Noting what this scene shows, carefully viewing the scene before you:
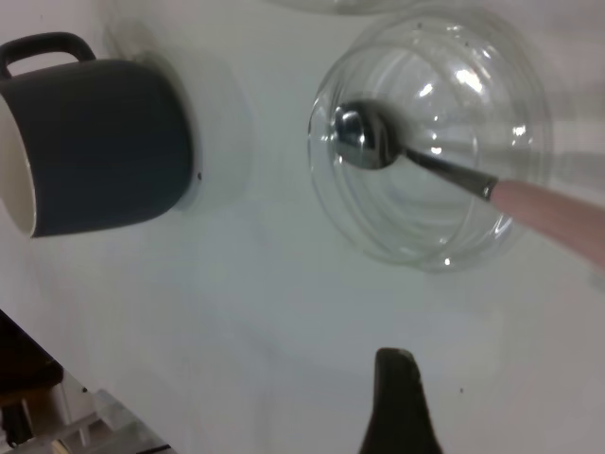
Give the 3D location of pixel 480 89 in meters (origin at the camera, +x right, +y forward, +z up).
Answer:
(0.059, 0.185, 0.046)

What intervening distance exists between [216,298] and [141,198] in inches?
3.25

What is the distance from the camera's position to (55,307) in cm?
63.6

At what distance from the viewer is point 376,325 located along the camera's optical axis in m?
0.253

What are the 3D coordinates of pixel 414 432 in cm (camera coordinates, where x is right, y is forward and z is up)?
(1.8, 9.1, -3.1)

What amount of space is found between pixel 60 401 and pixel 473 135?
3.281 m

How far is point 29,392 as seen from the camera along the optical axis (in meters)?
1.956

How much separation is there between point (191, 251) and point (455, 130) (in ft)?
0.693

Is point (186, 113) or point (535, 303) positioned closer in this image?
point (535, 303)

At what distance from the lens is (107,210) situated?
0.988ft

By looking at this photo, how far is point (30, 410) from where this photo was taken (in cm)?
295.6

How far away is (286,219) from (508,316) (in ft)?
0.383

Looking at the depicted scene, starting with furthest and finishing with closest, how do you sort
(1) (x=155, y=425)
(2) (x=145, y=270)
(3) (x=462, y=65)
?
1. (1) (x=155, y=425)
2. (2) (x=145, y=270)
3. (3) (x=462, y=65)

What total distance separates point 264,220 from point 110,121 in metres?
0.091

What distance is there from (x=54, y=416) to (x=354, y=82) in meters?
3.270

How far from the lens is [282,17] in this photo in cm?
24.4

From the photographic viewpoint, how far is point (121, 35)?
0.353 meters

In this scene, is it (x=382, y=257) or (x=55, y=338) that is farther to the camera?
(x=55, y=338)

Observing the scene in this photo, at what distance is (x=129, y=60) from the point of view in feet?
1.156

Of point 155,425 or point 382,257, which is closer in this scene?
point 382,257

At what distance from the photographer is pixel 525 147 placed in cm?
18.0

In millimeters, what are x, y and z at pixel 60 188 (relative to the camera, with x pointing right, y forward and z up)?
(-113, 276, 21)

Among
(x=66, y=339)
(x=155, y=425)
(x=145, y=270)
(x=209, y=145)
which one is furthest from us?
(x=66, y=339)
